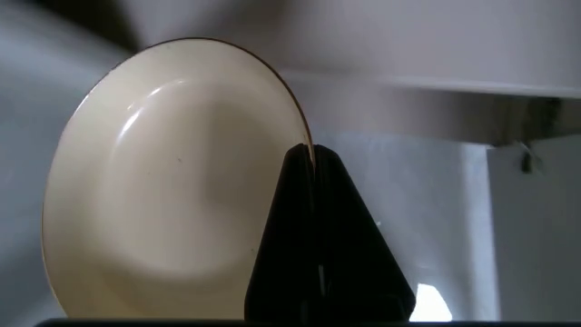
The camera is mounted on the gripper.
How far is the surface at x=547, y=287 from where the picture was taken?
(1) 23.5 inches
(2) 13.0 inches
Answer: 2
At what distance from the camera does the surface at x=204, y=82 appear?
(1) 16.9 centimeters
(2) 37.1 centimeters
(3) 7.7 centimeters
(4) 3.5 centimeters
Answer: 1
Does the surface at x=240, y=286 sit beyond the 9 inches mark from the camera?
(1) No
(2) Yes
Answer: 1
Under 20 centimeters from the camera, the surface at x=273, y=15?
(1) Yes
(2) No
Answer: 2
